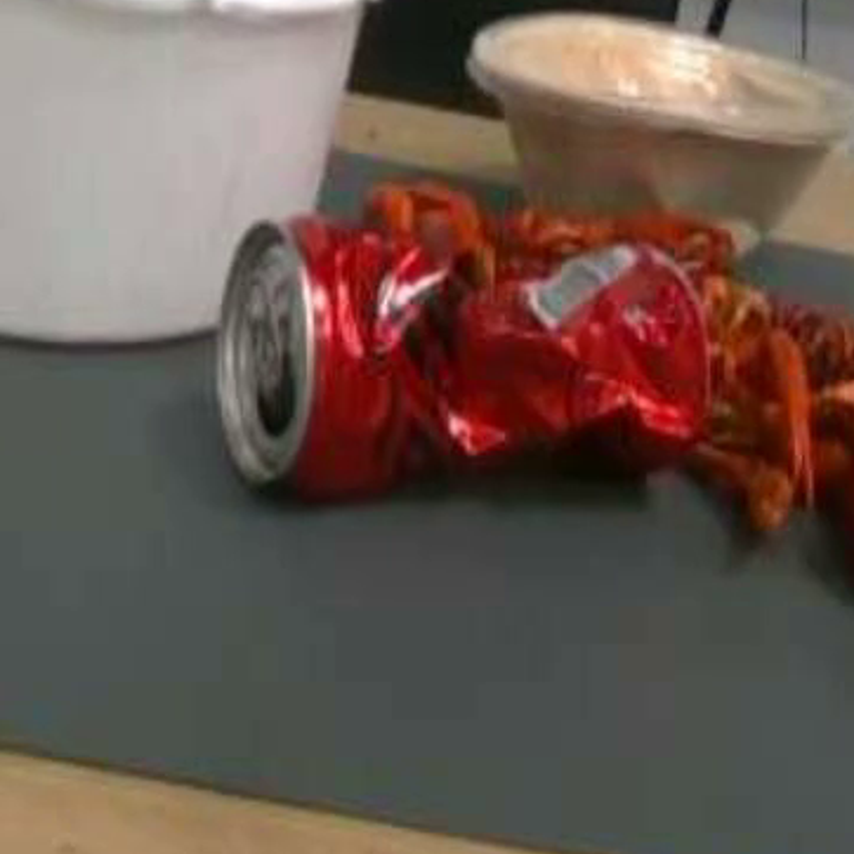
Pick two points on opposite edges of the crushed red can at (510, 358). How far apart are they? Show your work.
Actual span ≈ 13.3 cm
Edge pixels: (218, 358), (706, 358)
Span in pixels = 706 − 218 = 488 px
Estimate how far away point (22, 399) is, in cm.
31.5
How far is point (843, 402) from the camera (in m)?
0.350
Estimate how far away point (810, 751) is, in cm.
24.7
